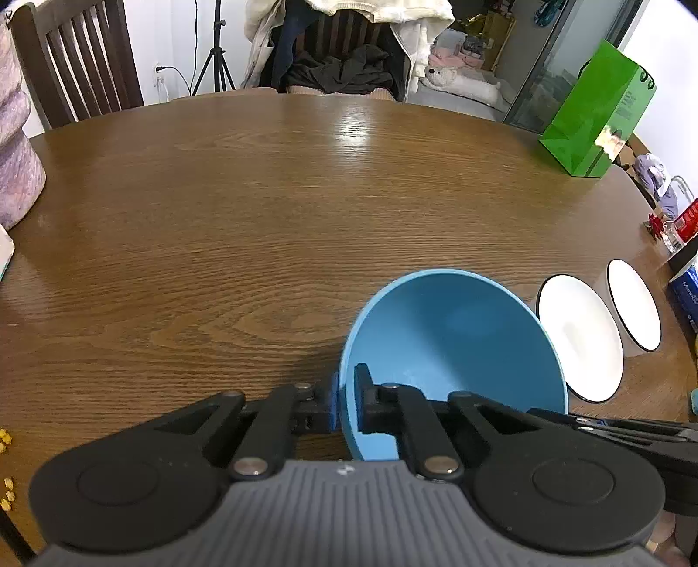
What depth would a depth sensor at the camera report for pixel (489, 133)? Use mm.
Around 474 mm.

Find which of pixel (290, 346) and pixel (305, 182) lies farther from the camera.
Pixel (305, 182).

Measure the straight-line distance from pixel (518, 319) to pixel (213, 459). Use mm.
Around 200 mm.

